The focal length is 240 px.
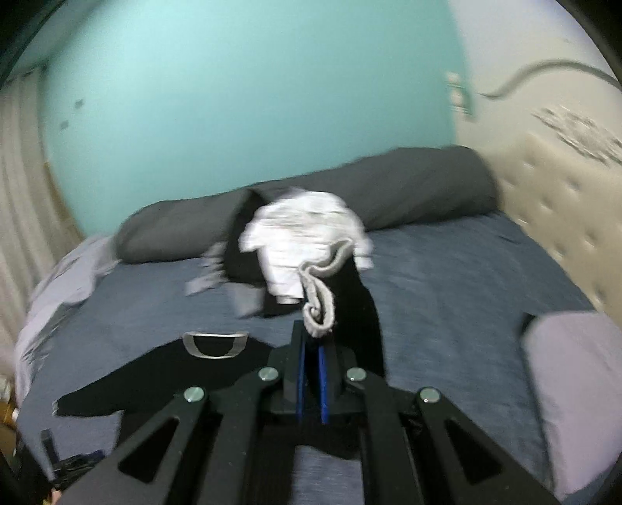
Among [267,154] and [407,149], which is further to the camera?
[267,154]

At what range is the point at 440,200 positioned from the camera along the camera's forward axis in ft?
2.31

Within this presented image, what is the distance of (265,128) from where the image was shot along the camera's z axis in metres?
0.96

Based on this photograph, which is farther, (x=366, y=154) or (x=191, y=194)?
(x=191, y=194)

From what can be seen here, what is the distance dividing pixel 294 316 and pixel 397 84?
3.445ft

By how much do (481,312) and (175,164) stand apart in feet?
4.71

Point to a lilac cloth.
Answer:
[575, 389]

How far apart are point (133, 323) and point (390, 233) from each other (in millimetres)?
951

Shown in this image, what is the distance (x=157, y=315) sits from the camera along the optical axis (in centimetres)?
66.6

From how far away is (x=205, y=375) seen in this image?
455 millimetres

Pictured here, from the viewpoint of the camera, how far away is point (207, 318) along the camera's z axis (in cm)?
62.5

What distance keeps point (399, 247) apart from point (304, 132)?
2.220 ft

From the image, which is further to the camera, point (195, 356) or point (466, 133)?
point (466, 133)

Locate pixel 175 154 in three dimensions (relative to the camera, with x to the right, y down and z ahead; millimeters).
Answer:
(-724, -597, 1028)

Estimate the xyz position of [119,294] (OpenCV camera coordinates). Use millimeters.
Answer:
(-870, 129, 824)

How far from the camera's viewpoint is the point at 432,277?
572 millimetres

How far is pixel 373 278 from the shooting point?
63.5cm

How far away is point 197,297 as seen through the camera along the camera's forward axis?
71.4 cm
